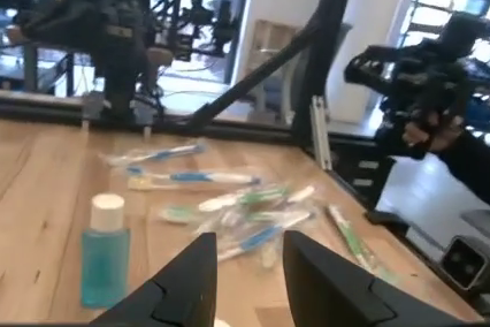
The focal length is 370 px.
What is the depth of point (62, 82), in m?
2.663
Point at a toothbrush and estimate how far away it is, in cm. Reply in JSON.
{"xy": [188, 176], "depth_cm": 50.9}
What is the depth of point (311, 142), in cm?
75.4
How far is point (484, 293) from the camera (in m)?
0.383
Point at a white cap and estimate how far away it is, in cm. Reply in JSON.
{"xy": [108, 204], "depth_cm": 26.4}
